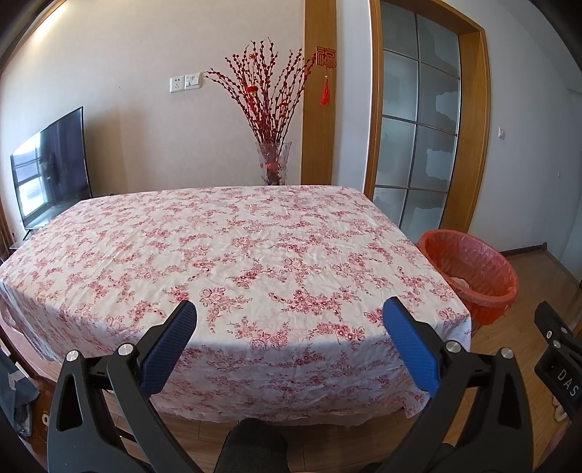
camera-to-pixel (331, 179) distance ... 115.4 centimeters
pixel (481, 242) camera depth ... 44.0 centimeters
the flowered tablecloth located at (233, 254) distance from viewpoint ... 36.8 centimeters
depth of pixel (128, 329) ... 21.0 centimeters
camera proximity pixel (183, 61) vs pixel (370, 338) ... Pixel (370, 338)
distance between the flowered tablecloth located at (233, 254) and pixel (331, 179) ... 91.0 centimeters
